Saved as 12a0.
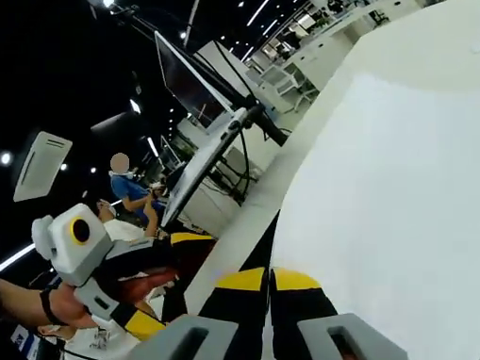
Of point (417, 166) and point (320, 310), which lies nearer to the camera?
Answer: Point (320, 310).
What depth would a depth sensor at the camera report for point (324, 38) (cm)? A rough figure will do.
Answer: 183cm.
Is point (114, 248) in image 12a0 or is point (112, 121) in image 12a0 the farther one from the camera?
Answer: Point (112, 121) in image 12a0.
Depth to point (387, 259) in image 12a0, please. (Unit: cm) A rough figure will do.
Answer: 11cm.
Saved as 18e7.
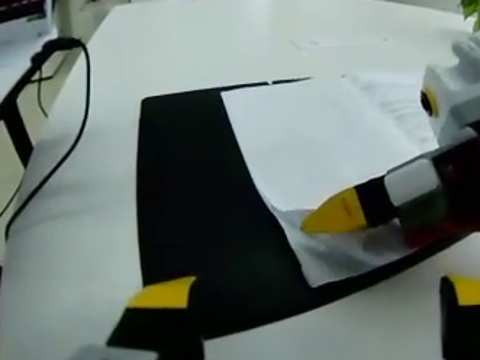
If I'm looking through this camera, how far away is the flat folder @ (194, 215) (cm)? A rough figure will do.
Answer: 26cm.
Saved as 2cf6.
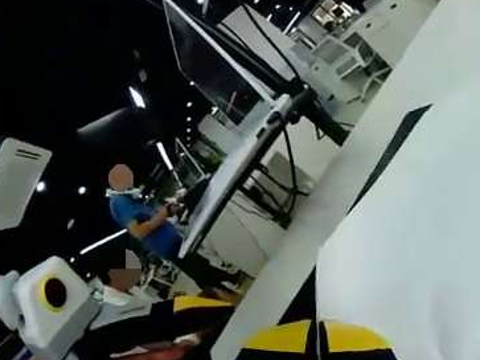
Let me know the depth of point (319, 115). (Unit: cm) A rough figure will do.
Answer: 51cm.
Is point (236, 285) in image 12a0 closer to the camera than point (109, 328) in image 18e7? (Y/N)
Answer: Y.
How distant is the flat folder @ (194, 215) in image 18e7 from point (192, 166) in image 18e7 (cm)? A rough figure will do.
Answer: 6cm.
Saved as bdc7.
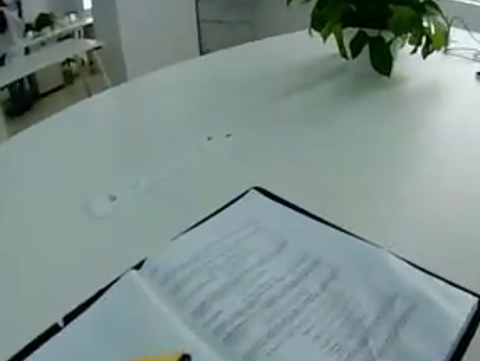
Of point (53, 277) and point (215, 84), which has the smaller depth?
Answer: Point (53, 277).
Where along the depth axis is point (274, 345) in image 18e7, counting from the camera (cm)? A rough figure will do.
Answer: 18cm.
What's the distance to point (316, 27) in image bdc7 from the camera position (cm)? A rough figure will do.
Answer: 85cm.
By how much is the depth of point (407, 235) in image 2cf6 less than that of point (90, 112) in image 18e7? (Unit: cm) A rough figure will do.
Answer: 22cm.
